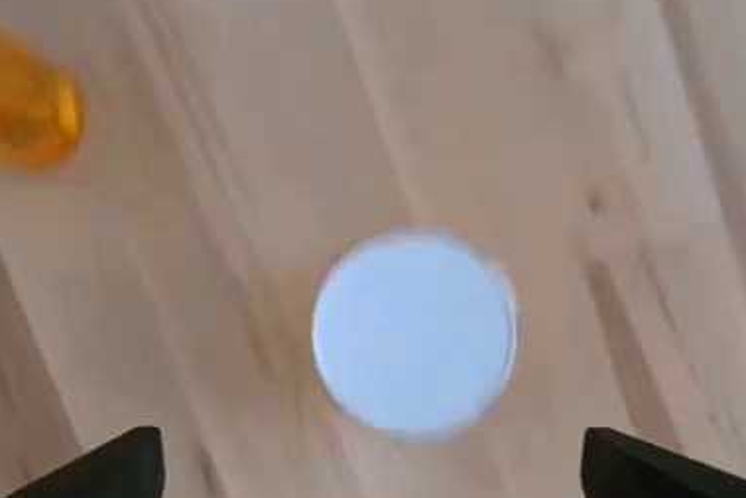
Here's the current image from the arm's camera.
Say the move that gets the fingers lined up with the white cap at x=414, y=333. Answer in centimeters.
Right by 1.0 cm, then up by 0.8 cm
